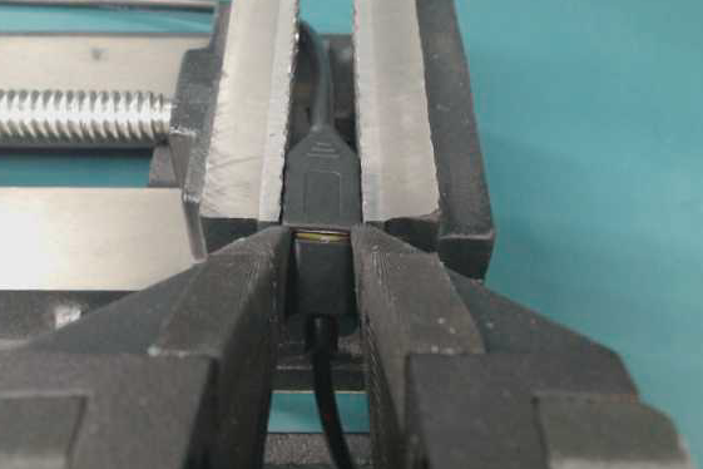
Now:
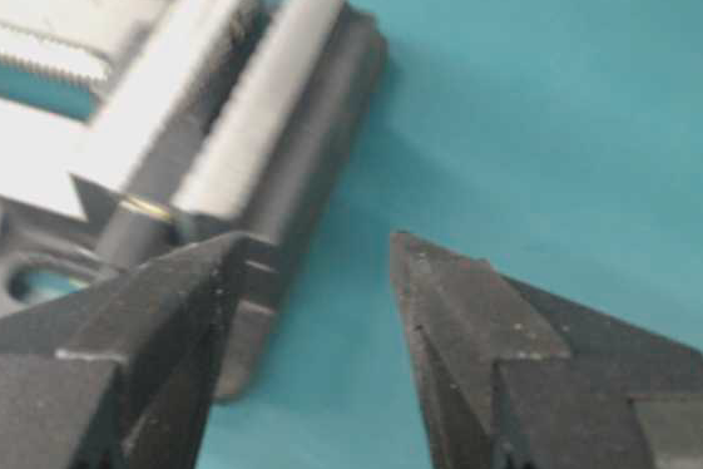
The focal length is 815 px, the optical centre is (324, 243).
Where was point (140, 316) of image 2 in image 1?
on the gripper
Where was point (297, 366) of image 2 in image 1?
hidden
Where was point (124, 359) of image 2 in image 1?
on the gripper
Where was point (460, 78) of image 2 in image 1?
[507, 65]
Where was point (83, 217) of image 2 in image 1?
hidden
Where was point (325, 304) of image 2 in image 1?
hidden
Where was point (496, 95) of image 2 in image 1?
[553, 72]
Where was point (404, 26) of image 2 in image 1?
hidden
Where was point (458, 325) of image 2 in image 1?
on the gripper
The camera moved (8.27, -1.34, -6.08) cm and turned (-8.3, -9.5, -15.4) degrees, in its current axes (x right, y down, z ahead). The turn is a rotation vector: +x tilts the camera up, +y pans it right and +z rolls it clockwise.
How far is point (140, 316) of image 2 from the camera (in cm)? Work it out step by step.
Same point in image 1: it moves with the camera, so can't triangulate
Depth by eye ≈ 9.8 cm
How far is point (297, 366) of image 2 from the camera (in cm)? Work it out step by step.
Same point in image 1: hidden, so can't triangulate
Depth by eye ≈ 26.0 cm
